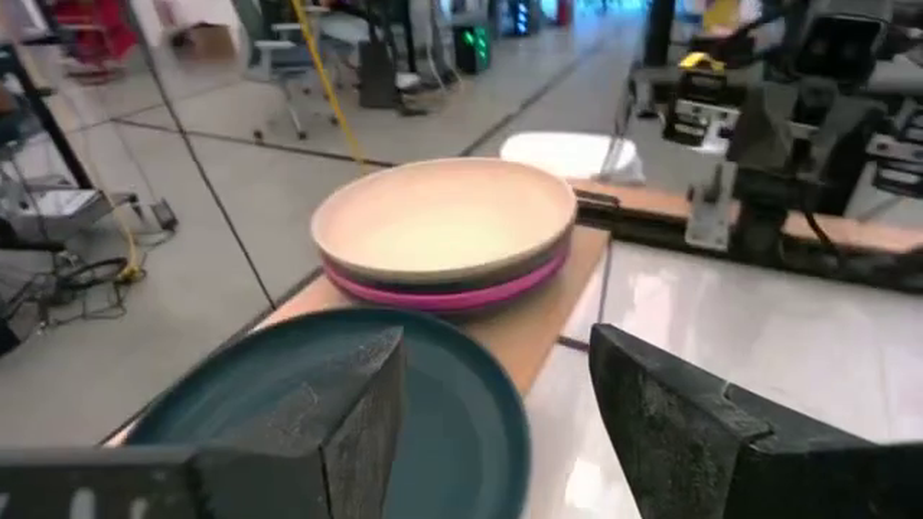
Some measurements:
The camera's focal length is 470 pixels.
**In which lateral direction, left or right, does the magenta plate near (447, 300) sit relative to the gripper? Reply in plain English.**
Pretty sure it's left.

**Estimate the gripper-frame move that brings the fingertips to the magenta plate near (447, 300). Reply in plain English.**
Go 0.022m left, 0.071m down and 0.181m forward.

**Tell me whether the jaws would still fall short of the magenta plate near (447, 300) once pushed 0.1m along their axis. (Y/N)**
Y

